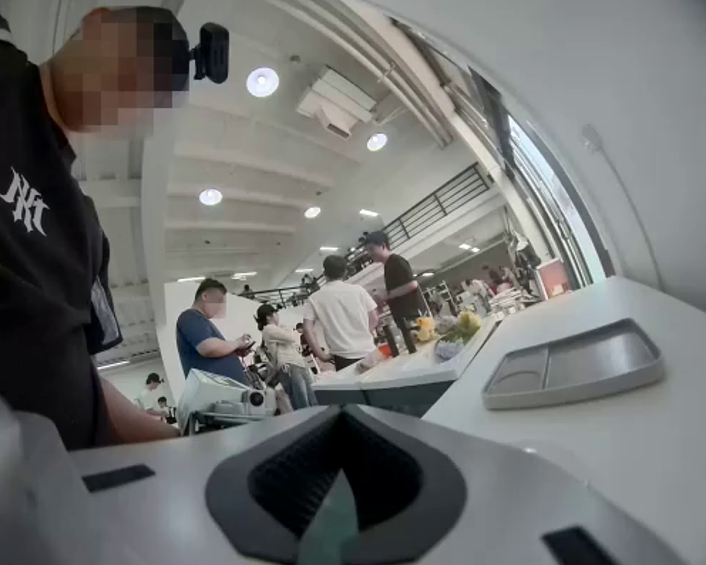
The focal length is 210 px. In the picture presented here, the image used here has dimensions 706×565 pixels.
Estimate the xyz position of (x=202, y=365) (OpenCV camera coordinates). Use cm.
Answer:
(-94.6, 51.3, 111.5)

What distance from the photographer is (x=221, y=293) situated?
5.005ft

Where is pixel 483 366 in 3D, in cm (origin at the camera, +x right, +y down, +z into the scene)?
(38.9, 24.3, 55.8)

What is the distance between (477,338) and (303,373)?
4.779 ft

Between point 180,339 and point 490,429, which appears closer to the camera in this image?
point 490,429

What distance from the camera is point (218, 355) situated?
1.160 m

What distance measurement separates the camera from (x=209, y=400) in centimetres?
19.3

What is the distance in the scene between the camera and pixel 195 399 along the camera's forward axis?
0.184 m

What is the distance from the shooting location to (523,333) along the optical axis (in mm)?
662

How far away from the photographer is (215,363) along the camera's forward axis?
116.3 centimetres

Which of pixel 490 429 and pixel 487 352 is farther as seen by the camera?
pixel 487 352

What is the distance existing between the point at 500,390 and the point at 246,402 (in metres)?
0.444

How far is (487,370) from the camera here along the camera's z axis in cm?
51.3

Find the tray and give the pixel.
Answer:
(575, 365)

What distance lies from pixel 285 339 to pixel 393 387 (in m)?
1.409

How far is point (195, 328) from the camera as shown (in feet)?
3.850

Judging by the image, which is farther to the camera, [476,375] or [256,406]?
[476,375]

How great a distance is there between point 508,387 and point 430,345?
72.0cm
